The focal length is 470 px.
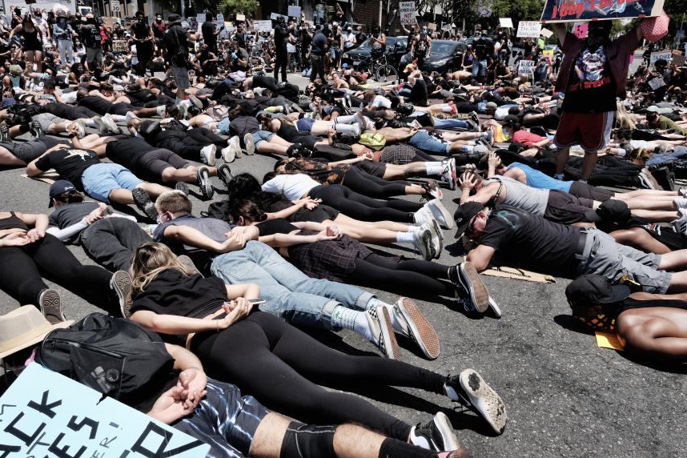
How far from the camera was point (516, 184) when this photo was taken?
520 cm

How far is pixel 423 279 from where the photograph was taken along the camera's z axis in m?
3.90

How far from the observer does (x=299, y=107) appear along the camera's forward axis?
1294 cm

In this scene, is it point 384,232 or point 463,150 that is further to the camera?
point 463,150

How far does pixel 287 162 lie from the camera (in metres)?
6.23

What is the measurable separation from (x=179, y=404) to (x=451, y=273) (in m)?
2.37

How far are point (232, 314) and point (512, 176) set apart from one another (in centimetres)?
466

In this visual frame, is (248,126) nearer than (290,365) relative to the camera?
No

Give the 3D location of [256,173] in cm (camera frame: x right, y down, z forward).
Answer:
(-144, -92, 781)

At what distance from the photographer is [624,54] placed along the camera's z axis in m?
6.18

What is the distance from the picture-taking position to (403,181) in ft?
23.0

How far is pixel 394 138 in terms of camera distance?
883 centimetres

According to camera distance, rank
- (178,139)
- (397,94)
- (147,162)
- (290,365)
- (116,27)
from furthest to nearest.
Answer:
(116,27)
(397,94)
(178,139)
(147,162)
(290,365)

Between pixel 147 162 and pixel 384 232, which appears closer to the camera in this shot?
pixel 384 232

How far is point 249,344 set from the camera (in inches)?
108

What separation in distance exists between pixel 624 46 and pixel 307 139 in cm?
477

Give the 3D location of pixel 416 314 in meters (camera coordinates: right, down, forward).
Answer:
(0.51, 0.59, 3.32)

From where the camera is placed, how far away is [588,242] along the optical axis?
430 centimetres

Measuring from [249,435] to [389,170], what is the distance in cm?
508

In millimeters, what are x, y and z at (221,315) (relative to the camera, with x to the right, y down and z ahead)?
(-743, 527, 2870)

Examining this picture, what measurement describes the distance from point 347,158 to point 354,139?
1.11 metres

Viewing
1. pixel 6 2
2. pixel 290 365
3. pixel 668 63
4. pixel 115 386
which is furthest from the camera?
pixel 6 2

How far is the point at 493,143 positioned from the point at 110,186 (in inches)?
295
